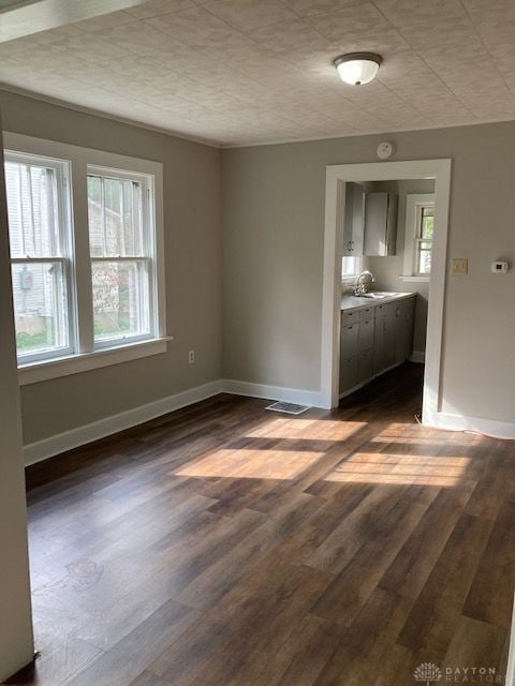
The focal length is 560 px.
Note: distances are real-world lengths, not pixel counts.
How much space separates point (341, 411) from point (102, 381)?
2.12 meters

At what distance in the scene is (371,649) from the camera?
2.07 meters

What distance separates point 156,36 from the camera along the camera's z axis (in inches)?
97.2

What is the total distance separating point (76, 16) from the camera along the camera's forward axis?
5.93 ft

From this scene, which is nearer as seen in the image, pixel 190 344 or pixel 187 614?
pixel 187 614

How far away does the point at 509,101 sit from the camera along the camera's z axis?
3584 mm

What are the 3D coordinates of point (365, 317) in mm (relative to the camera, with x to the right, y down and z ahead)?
(1100, -257, 5727)

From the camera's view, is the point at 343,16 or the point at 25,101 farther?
the point at 25,101

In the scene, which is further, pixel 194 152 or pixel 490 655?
pixel 194 152

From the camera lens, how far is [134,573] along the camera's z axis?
2.53m

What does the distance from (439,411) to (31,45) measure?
378 centimetres

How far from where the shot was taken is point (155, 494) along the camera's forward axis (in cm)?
333

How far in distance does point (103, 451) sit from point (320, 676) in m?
2.47

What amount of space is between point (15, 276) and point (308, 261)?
8.20 ft

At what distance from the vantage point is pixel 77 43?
2555 millimetres

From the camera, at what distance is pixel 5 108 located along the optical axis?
336 centimetres

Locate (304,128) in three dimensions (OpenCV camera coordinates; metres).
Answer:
(0.37, -1.69, 4.41)

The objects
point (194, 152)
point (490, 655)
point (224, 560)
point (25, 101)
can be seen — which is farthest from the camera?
point (194, 152)

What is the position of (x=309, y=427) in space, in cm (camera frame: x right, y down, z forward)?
(43, 69, 461)

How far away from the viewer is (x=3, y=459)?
6.07 feet

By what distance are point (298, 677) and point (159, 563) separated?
918 mm

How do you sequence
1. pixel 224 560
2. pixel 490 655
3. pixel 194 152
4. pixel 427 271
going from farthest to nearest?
pixel 427 271, pixel 194 152, pixel 224 560, pixel 490 655

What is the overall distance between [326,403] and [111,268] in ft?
7.35
